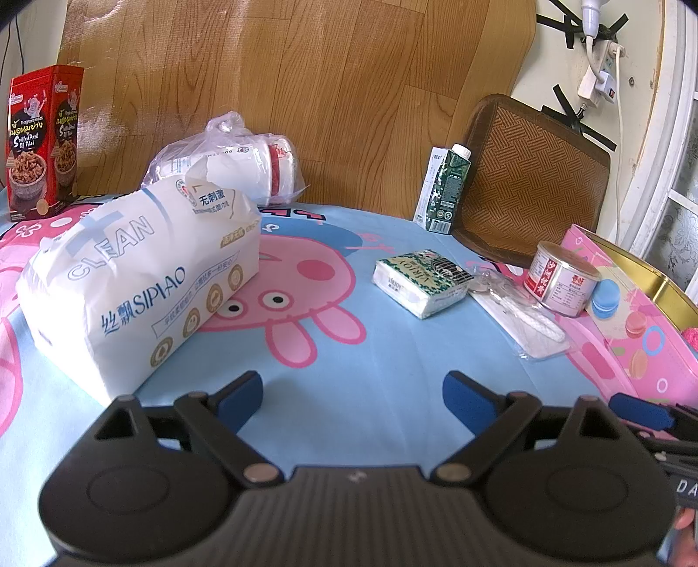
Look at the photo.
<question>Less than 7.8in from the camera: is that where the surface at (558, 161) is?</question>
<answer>No.</answer>
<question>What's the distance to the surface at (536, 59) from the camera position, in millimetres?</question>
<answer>370mm.</answer>
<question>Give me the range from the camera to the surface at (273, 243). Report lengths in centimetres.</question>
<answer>28.9cm.</answer>
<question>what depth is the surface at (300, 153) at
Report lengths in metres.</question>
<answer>0.433m.</answer>
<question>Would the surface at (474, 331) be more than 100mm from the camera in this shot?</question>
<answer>Yes.</answer>
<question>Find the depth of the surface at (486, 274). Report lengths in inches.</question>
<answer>11.5in.</answer>
